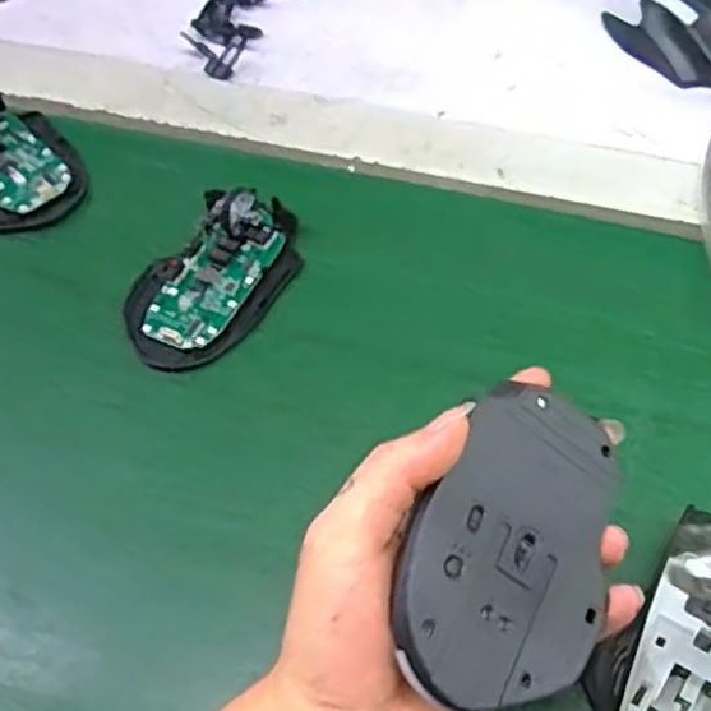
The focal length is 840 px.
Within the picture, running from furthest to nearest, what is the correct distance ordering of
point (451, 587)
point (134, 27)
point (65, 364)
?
point (134, 27) → point (65, 364) → point (451, 587)

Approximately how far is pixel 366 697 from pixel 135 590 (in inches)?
6.84

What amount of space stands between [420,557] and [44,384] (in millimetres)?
290

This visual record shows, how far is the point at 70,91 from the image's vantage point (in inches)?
23.93

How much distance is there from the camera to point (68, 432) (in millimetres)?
450

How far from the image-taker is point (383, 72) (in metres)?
0.572

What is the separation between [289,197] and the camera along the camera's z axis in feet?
1.703

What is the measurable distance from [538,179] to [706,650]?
0.297m

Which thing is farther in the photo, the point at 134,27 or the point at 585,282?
the point at 134,27

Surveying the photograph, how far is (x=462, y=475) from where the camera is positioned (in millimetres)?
269

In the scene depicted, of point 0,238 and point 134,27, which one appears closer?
point 0,238

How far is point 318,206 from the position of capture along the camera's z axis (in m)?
0.514

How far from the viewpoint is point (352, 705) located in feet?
0.838

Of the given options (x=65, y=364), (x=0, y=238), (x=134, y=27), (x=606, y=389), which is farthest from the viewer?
(x=134, y=27)

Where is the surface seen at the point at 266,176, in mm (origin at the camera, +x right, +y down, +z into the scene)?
(-51, -106, 532)

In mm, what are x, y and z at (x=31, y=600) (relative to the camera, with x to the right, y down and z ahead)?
(-143, 111, 394)

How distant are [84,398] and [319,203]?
0.172 metres

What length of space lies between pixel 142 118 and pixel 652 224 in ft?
1.078

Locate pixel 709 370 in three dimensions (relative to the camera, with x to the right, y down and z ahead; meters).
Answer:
(0.184, 0.007, 0.419)

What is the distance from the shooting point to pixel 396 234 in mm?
494

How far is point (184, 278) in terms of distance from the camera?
19.16 inches

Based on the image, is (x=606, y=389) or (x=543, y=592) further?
(x=606, y=389)

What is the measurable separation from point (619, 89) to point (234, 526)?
14.28 inches
